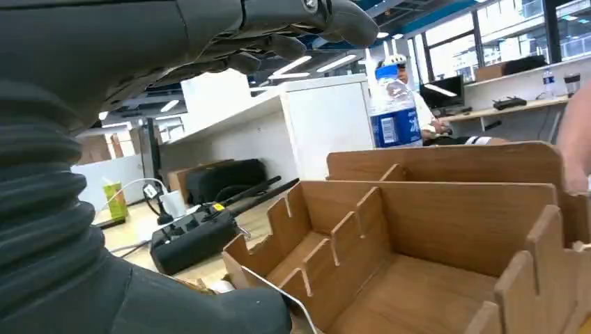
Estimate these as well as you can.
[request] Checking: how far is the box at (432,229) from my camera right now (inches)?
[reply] 7.4 in
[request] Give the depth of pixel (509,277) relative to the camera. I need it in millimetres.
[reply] 108 mm
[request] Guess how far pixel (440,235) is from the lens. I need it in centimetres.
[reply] 18.5 cm
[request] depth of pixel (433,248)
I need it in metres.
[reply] 0.191 m
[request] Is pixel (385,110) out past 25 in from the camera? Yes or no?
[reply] no
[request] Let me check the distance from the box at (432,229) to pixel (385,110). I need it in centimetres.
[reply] 27.3 cm
